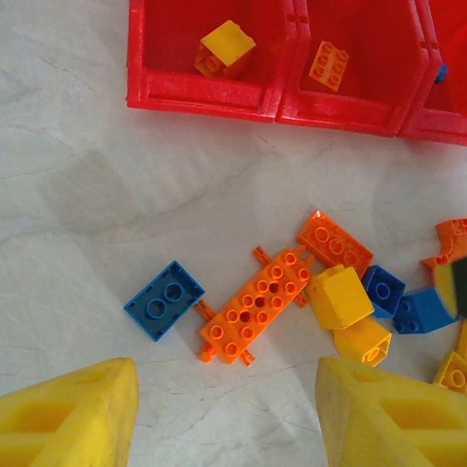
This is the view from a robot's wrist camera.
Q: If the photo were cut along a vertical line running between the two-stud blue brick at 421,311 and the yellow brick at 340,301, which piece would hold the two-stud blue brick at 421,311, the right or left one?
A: right
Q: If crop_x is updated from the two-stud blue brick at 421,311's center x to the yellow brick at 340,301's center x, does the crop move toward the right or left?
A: left
